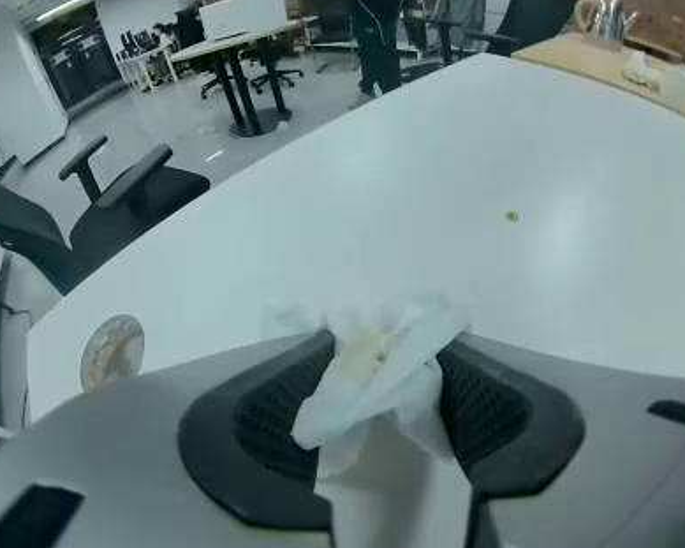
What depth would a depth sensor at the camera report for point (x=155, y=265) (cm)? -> 16.5 centimeters
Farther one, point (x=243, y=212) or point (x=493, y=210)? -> Point (x=243, y=212)
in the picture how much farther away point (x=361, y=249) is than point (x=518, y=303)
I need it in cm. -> 3.2 centimeters
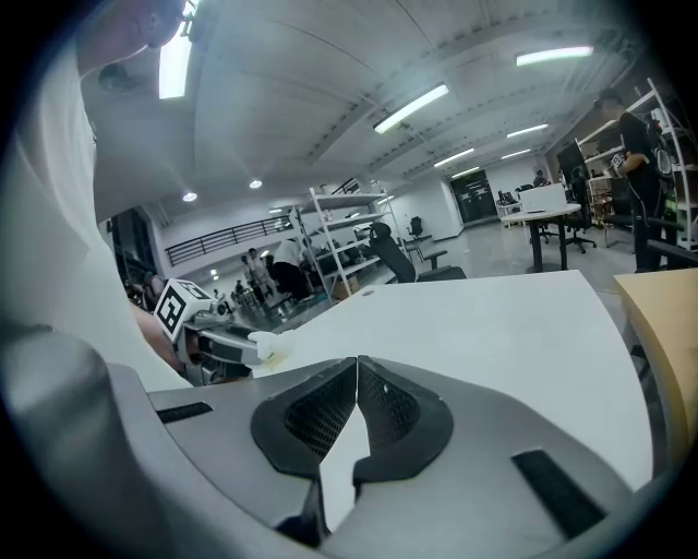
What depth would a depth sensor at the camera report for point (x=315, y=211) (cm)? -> 265.7 centimeters
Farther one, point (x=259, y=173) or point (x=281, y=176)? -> Point (x=281, y=176)
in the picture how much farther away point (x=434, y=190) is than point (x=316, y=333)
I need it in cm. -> 425.2 centimeters
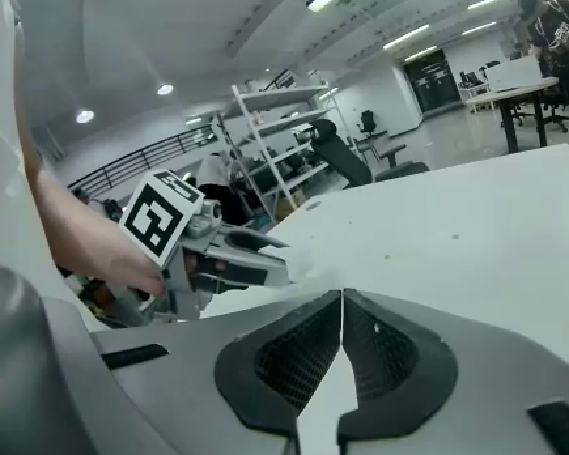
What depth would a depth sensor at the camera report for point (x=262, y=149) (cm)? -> 219.7 centimeters
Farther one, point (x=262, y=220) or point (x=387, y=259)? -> Point (x=262, y=220)
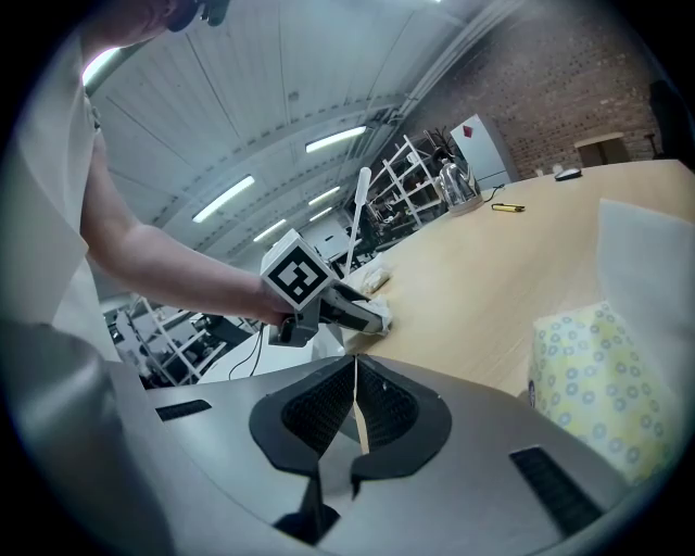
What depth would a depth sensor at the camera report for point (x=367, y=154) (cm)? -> 410.5 centimeters
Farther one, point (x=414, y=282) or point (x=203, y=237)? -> Point (x=203, y=237)
